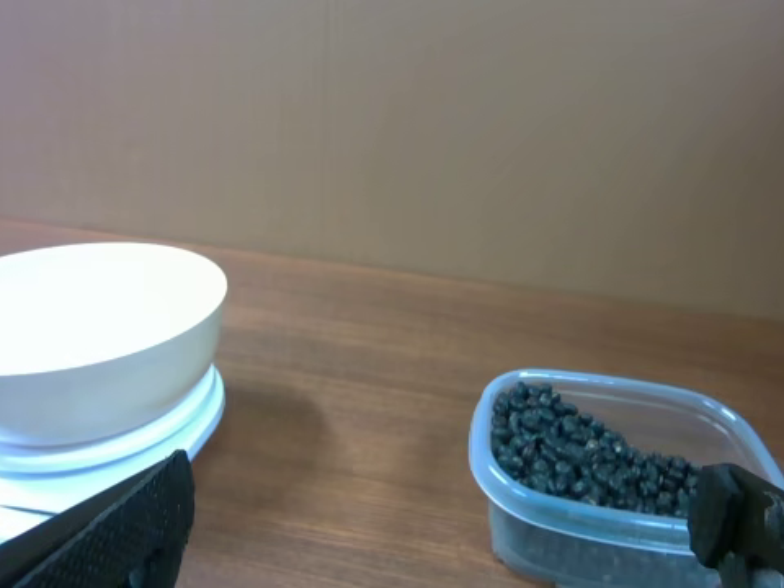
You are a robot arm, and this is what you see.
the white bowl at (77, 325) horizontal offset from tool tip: 26.4 cm to the left
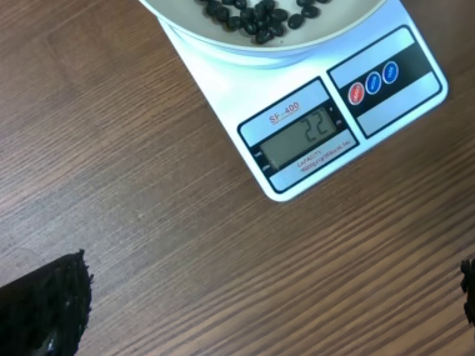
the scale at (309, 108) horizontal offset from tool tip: 1.5 cm to the right
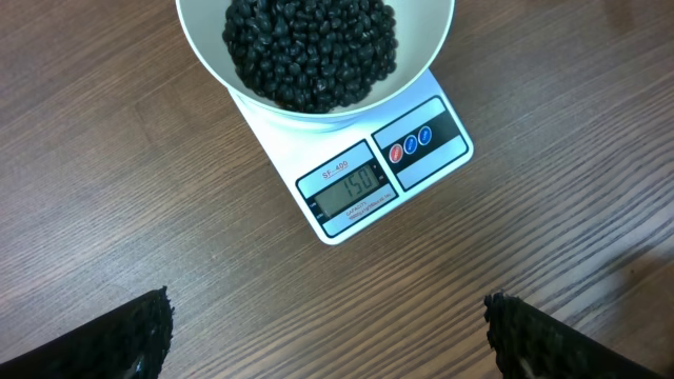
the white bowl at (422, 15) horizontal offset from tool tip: 6.0 cm to the right
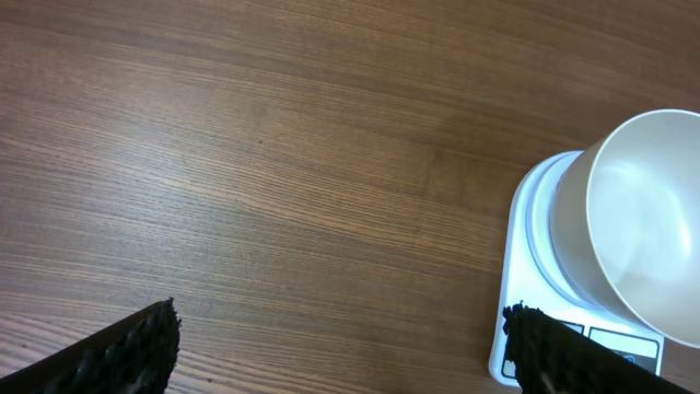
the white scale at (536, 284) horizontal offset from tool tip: 16.1 cm to the right
